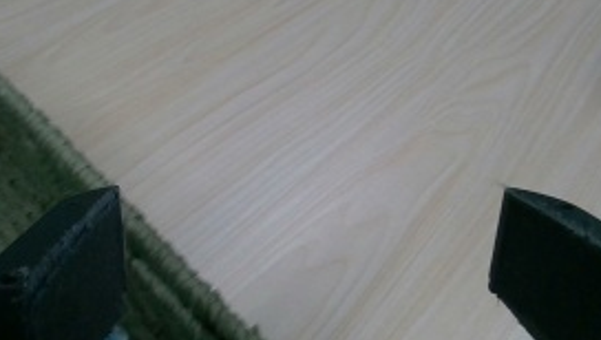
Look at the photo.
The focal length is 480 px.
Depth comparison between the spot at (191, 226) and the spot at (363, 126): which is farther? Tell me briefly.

I think the spot at (363, 126).

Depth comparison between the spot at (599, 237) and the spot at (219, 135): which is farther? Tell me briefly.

I think the spot at (219, 135).

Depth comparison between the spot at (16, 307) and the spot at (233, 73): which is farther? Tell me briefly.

I think the spot at (233, 73).

